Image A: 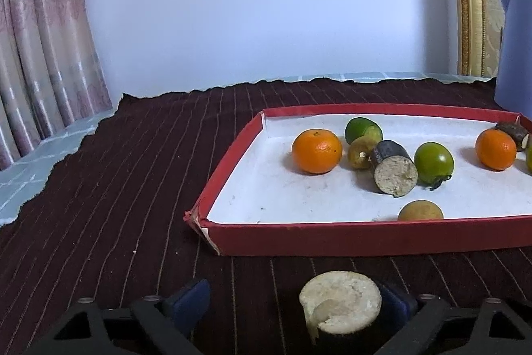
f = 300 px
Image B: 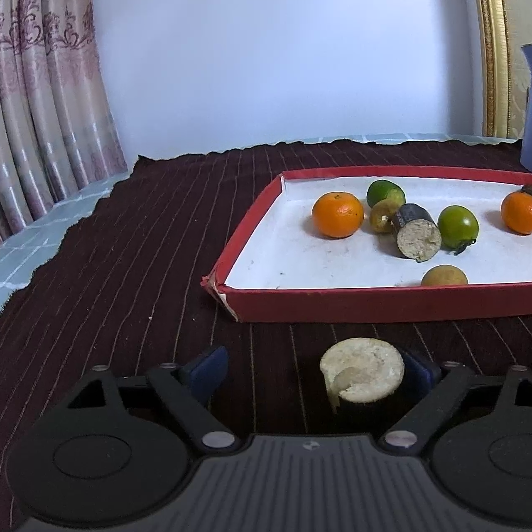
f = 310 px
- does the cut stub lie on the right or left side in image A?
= right
